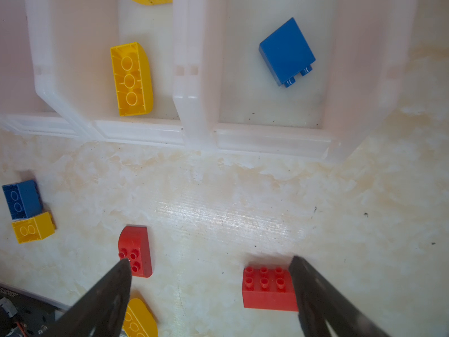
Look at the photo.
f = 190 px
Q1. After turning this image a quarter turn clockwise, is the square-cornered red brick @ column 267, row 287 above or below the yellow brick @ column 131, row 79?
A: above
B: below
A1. B

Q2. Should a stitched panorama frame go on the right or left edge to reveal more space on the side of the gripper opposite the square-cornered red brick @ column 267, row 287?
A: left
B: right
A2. A

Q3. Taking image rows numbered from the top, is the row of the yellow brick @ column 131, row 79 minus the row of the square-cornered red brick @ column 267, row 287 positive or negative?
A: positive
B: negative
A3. B

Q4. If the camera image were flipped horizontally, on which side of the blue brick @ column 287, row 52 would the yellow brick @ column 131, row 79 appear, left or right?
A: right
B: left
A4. A

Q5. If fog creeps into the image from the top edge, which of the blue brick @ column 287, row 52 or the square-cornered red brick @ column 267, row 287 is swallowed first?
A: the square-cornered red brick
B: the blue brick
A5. B

